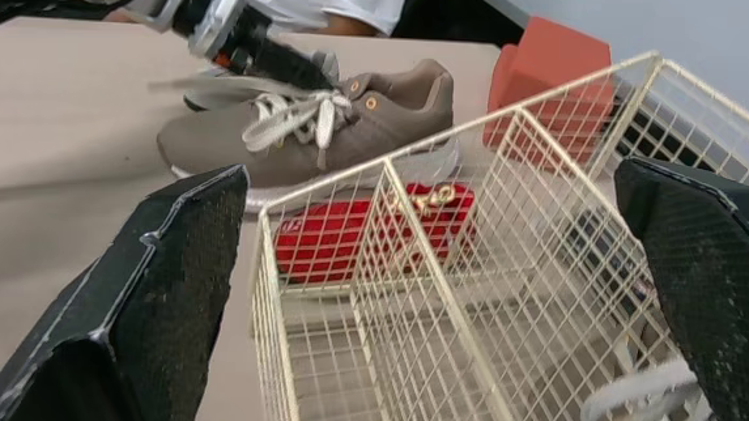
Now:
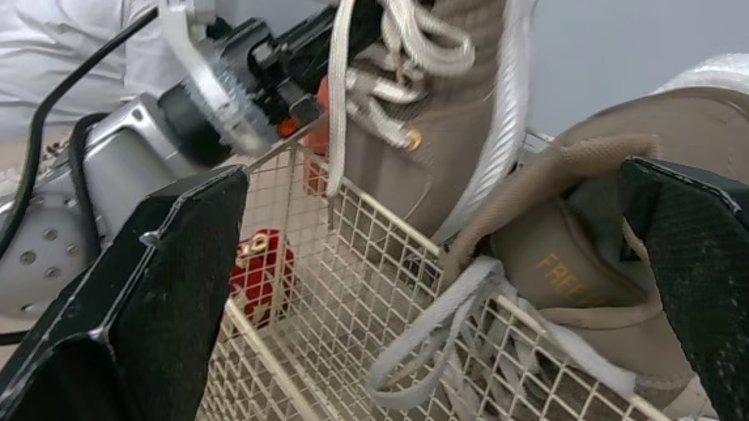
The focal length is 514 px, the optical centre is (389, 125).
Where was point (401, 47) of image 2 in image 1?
moved
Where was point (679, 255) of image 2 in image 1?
on the gripper
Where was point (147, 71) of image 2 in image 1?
out of view
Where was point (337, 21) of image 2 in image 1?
moved
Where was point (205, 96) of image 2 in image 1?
moved
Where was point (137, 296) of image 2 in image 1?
on the gripper
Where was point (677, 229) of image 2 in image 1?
on the gripper
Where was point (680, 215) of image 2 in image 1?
on the gripper
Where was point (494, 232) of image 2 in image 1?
out of view
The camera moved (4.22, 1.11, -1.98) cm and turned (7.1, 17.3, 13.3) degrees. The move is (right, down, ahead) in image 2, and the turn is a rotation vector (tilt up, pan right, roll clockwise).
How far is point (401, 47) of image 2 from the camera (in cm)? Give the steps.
Match in image 1: it moved, so can't triangulate
Estimated depth ≈ 22.2 cm
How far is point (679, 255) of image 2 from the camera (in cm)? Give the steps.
Match in image 1: it moves with the camera, so can't triangulate
Estimated depth ≈ 8.3 cm
